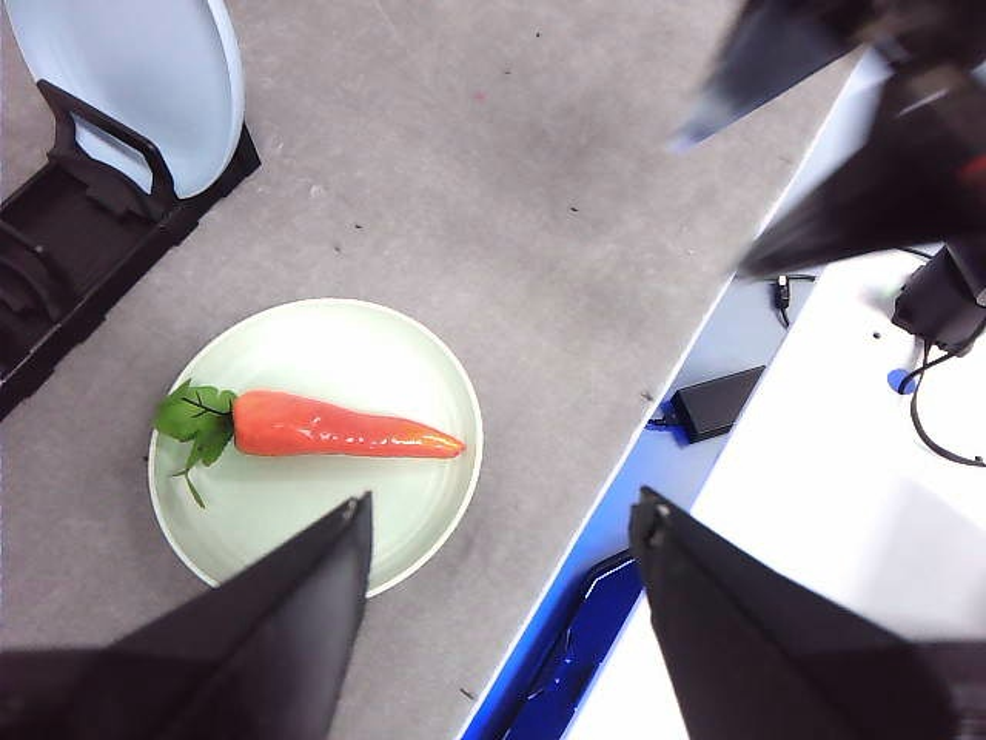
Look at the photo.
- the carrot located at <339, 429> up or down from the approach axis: down
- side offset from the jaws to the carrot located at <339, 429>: 3.9 inches left
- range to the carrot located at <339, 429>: 16.7 inches
